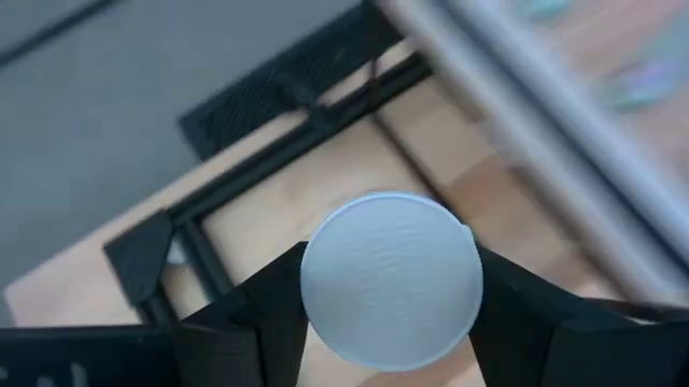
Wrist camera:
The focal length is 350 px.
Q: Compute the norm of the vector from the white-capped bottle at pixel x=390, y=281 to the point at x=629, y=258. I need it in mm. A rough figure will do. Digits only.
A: 123
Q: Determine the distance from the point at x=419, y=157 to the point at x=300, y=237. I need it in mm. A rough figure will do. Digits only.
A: 127
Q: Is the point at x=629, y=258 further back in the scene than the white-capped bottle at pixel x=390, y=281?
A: yep
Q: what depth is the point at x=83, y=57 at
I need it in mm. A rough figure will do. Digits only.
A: 1348
